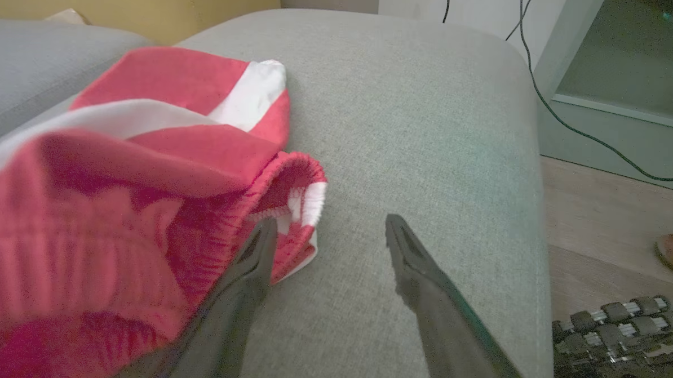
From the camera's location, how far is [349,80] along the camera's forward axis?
0.306 meters

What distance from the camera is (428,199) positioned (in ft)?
0.630

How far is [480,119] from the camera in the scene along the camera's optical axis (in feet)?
0.873

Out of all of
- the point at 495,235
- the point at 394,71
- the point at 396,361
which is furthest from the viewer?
the point at 394,71

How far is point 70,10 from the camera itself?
63.9 centimetres

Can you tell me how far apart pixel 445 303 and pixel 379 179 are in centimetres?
13.7

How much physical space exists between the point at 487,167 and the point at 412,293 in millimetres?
181

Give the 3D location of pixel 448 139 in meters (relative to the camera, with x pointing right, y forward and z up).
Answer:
(0.097, 0.241, 0.043)

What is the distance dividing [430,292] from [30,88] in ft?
2.090

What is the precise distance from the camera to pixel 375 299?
140mm

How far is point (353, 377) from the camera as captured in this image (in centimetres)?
11.6

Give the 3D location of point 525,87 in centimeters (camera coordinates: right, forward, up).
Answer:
(22.1, 32.5, 11.9)

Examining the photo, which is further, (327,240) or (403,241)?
(327,240)

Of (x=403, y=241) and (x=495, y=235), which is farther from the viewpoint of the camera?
(x=495, y=235)

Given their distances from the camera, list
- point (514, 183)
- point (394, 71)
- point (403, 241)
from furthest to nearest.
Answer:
point (394, 71), point (514, 183), point (403, 241)

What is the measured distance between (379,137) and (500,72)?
0.697ft

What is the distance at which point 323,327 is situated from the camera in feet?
0.419

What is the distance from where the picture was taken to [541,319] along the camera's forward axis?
0.484 ft

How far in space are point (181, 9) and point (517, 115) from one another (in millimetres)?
619

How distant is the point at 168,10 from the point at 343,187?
59.9cm

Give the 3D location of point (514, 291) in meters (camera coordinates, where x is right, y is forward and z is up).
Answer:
(0.102, 0.155, -0.059)

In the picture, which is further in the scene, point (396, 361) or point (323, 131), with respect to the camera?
point (323, 131)

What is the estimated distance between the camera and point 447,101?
28.6cm
